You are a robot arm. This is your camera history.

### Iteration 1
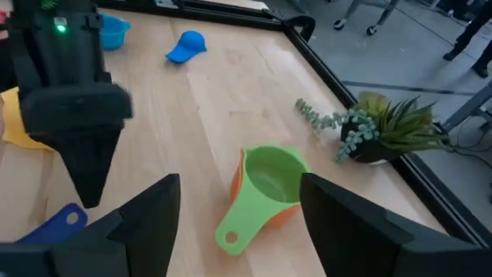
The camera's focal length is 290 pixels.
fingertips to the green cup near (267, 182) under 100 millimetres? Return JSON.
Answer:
{"result": false}

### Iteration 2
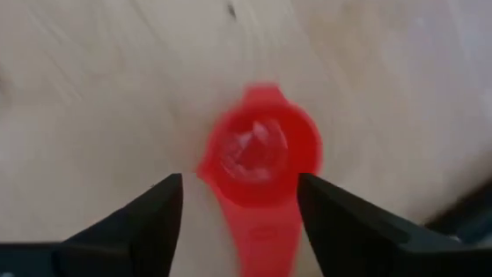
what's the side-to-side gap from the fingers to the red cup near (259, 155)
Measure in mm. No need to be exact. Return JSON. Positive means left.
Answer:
{"left_mm": -16}
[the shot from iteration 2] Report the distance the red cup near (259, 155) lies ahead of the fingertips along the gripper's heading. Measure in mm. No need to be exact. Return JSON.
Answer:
{"result_mm": 49}
